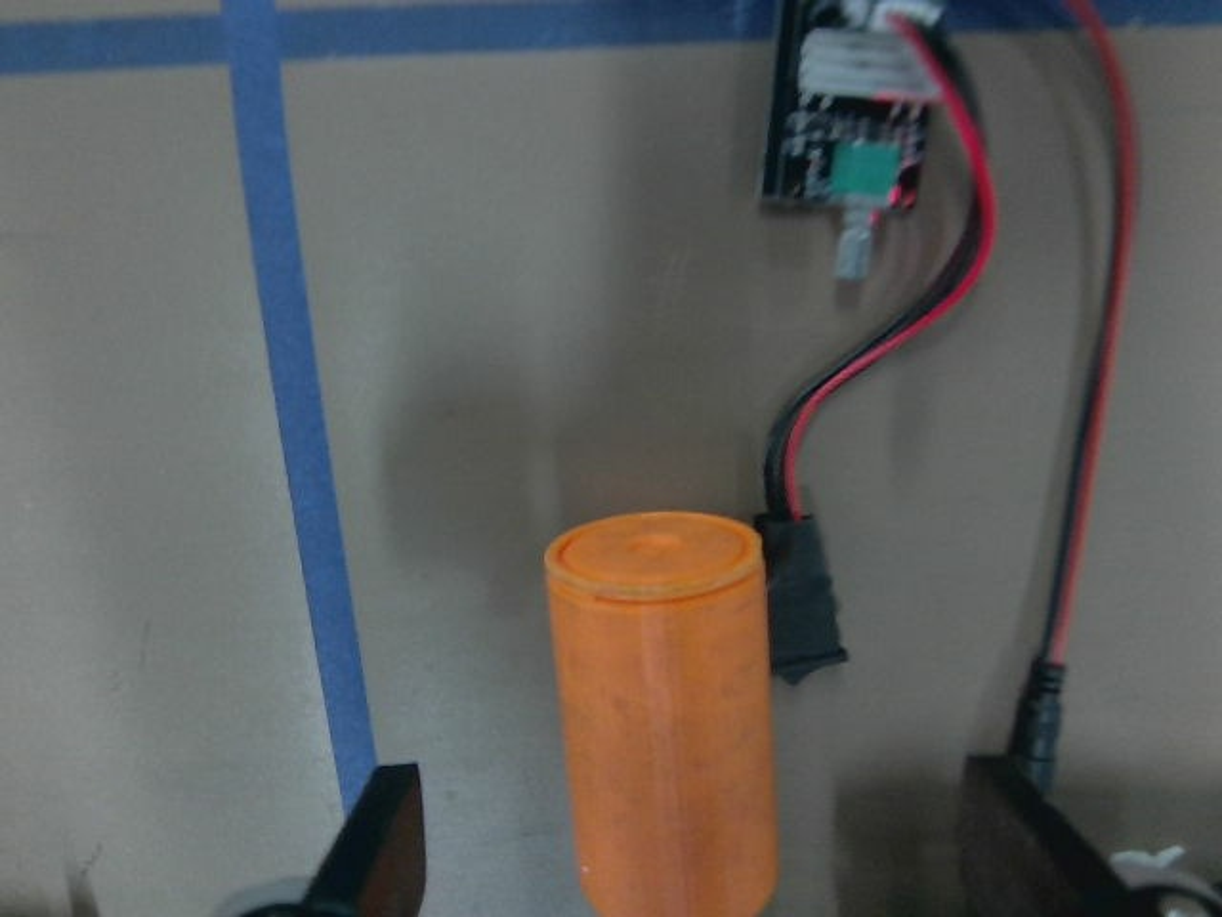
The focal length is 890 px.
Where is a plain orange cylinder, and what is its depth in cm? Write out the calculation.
Position in the image: (655, 593)
Edges: (564, 723), (768, 710)
Span in the image = sqrt((768 - 564)**2 + (723 - 710)**2) = 204 px
Real span ~ 4.2 cm
Distance = focal length * real span / span in the image = 890 * 4.2 / 204 = 18.3 cm
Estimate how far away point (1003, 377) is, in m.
0.205
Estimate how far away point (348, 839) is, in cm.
12.1
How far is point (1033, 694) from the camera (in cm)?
22.2
